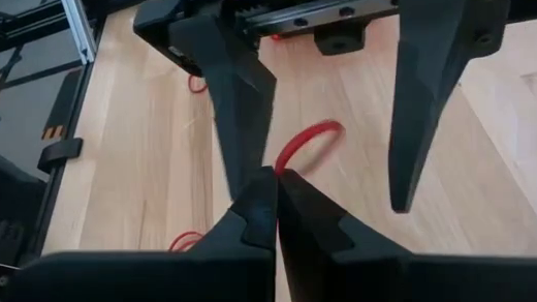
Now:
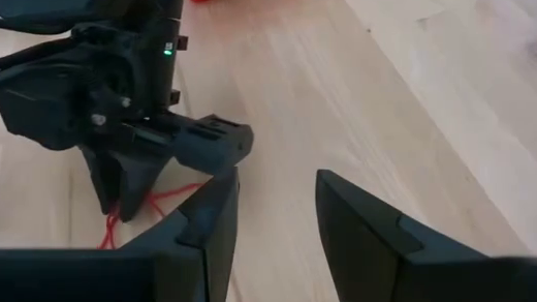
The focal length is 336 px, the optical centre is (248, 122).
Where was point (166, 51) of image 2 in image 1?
moved
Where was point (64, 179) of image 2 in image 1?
[140, 203]
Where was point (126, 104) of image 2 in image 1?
moved
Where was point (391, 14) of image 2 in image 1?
[490, 66]
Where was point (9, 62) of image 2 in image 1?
moved
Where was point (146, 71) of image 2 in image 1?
moved
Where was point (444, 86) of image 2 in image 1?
out of view
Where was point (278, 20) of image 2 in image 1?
[357, 64]
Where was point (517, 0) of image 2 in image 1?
out of view
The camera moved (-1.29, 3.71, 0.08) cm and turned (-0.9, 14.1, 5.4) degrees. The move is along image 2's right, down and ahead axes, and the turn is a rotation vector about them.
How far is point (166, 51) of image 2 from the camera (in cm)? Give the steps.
In image 1: it moved, so can't triangulate
Estimated depth ~ 21.3 cm
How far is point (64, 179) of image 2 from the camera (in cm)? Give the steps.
In image 1: (140, 203)
Lens distortion: small
With the camera's turn undone = (140, 203) rotated by (0.9, -14.1, -5.4) degrees = (49, 222)
Parallax in y = 222 - 179 = 43 px
Pixels from centre = 222 - 122 = 100 px
Depth = (focal length * move down - pixels from centre * move ahead) / parallax = (336 * 3.71 - 100 * 0.08) / 43 = (1246.56 - 8) / 43 = 1238.56 / 43 = 28.8 cm
